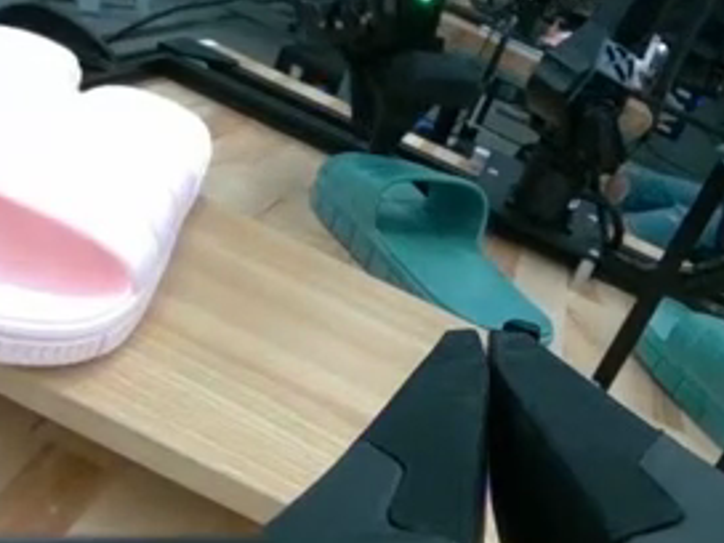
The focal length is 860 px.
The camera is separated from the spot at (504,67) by 65.0 cm.
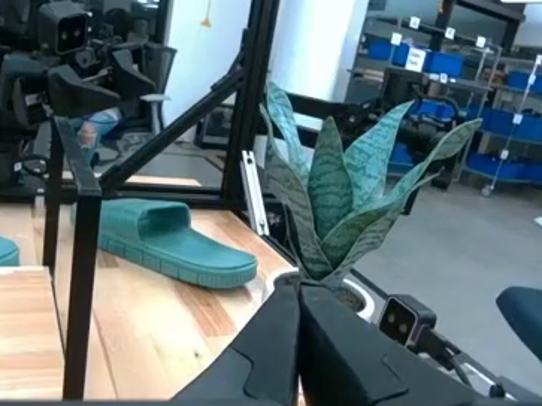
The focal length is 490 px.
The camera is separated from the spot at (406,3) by 474.6 cm.
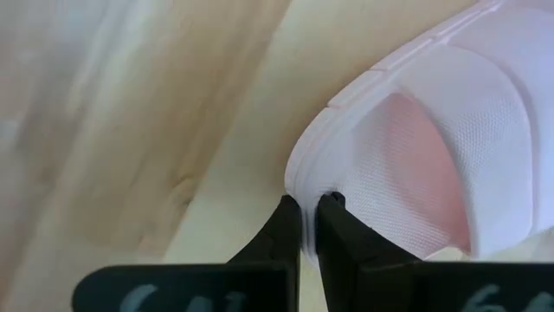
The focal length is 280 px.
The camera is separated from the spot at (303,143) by 10.9 cm.
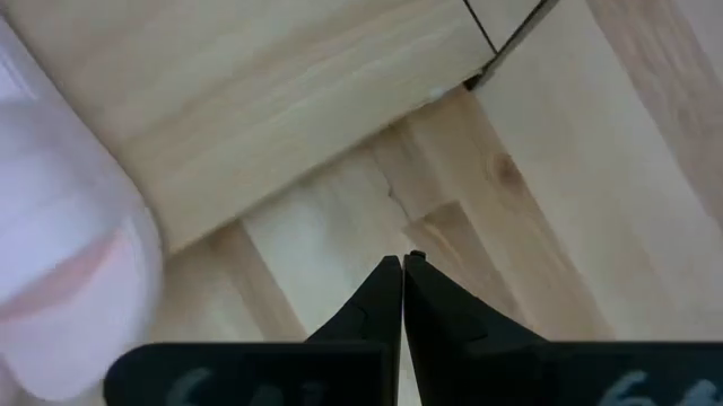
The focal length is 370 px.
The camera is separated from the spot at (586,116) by 23.5 cm.
